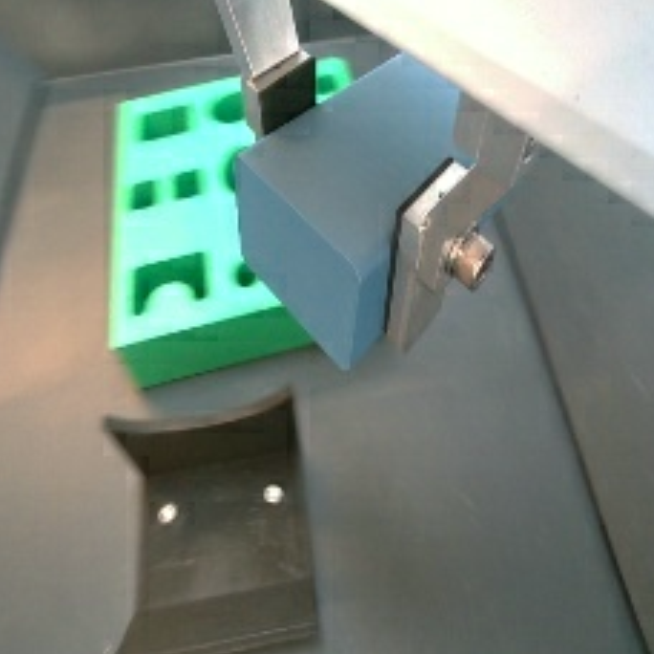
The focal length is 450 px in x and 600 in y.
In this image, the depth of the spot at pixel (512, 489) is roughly 326 mm.
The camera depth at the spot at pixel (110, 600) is 298 mm.
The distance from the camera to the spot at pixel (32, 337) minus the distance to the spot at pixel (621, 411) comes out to 79 mm.
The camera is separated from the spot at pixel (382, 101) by 145 mm.
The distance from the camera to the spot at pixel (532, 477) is 329 mm.
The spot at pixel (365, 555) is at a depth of 308 mm.
